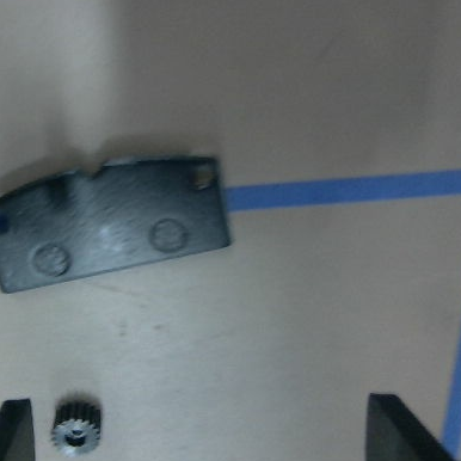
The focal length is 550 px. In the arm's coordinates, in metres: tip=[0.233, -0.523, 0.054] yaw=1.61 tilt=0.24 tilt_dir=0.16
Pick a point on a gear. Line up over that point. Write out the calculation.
Gear: pixel (77, 418)
Where the gripper would land: (179, 295)
Offset right in the picture: about -0.044 m
Offset up in the picture: about -0.053 m
Picture right, in the arm's axes = (cos(yaw), sin(yaw)) = (cos(1.61), sin(1.61)) = (-0.039, 0.999)
Picture up, in the arm's axes = (-sin(yaw), cos(yaw)) = (-0.999, -0.039)
Move = offset right * picture right + offset up * picture up = -0.044 * (-0.039, 0.999) + (-0.053) * (-0.999, -0.039) = (0.055, -0.042) m
Target = tip + move = (0.233, -0.523) + (0.055, -0.042) = (0.288, -0.565) m
Length of the move = sqrt(0.055^2 + (-0.042)^2) = 0.069 m
Lined up already (within 0.02 m)? 0.069 >= 0.02, so no
